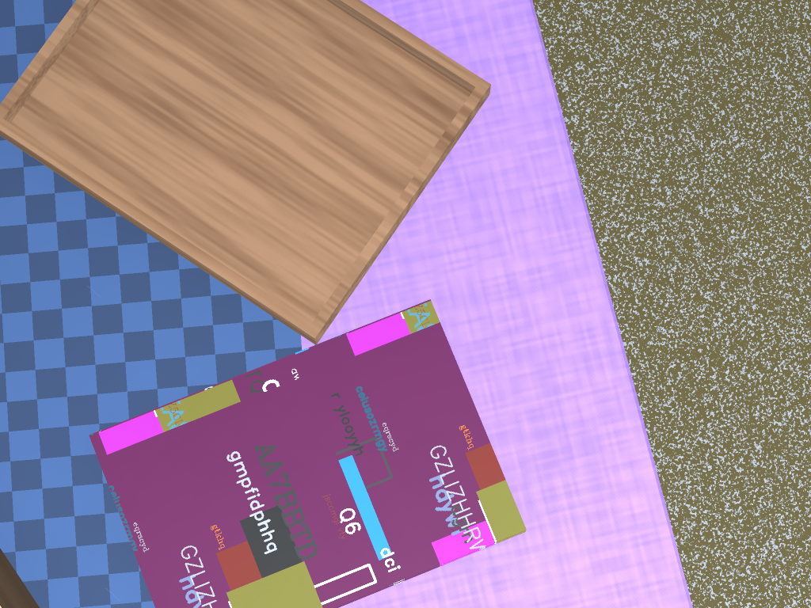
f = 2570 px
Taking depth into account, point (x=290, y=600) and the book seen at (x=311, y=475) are 0.2 feet apart.
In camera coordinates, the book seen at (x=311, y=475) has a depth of 4.6 feet.
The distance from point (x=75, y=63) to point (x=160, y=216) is 0.3 feet.
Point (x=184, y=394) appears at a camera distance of 4.6 feet.
